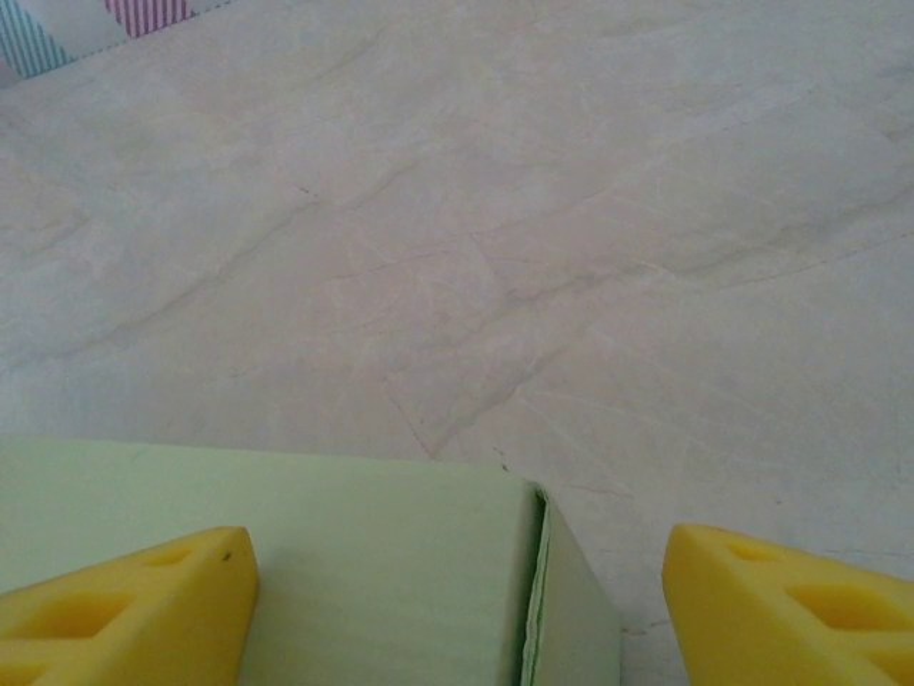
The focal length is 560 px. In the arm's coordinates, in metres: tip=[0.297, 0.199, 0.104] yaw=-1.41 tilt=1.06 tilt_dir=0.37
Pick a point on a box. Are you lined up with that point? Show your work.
Box: pixel (410, 572)
Going straight down, the gripper lands at: (459, 556)
Error right in the image ≈ -0.005 m
Error up in the image ≈ -0.003 m
Image right, in the arm's axes = (cos(yaw), sin(yaw)) = (cos(-1.41), sin(-1.41)) = (0.160, -0.987)
Image up, in the arm's axes = (-sin(yaw), cos(yaw)) = (0.987, 0.160)
Move = error right × image right + error up × image up = -0.005 × (0.160, -0.987) + (-0.003) × (0.987, 0.160) = (-0.004, 0.004) m
Target = tip + move = (0.297, 0.199) + (-0.004, 0.004) = (0.293, 0.203) m
Distance to move = √((-0.004)² + 0.004²) = 0.006 m
Lined up (within 0.02 m)? 0.006 < 0.02, so yes
